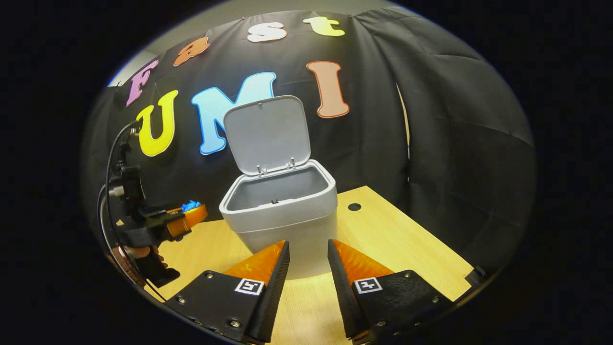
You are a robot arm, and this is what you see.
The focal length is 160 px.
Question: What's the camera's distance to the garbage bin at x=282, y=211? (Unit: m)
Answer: Seen from the camera, the garbage bin at x=282, y=211 lies at a depth of 0.216 metres.

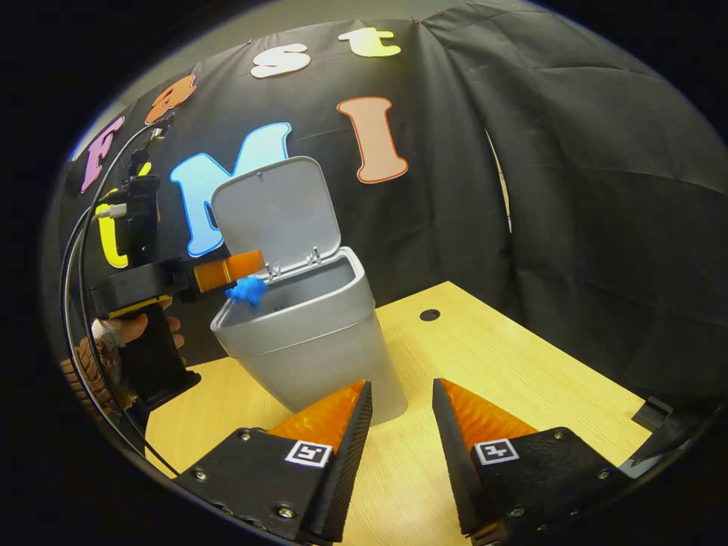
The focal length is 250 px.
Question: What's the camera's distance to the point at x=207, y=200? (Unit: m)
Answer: Seen from the camera, the point at x=207, y=200 lies at a depth of 0.480 metres.

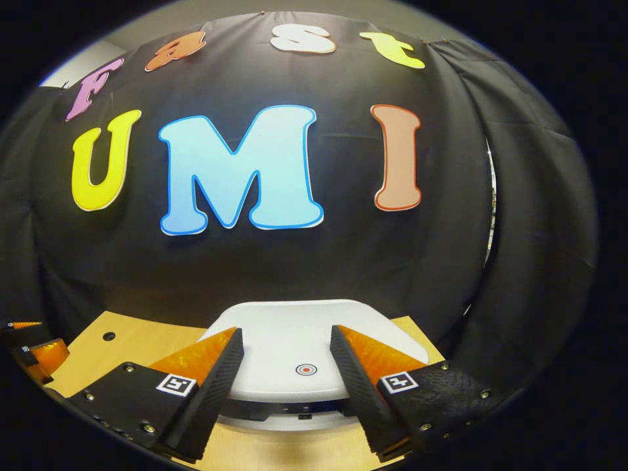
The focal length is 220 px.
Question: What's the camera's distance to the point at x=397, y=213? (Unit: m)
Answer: Seen from the camera, the point at x=397, y=213 lies at a depth of 0.476 metres.

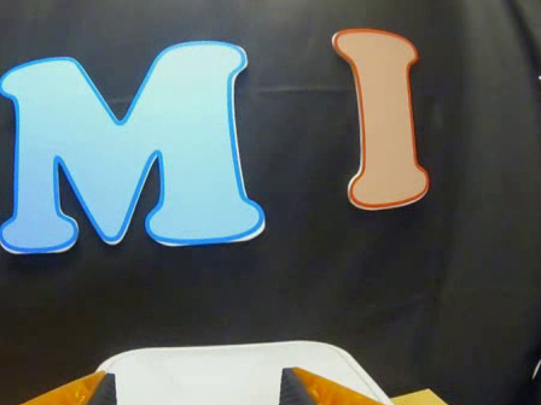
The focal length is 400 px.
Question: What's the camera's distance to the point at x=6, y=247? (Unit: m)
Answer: Seen from the camera, the point at x=6, y=247 lies at a depth of 0.408 metres.

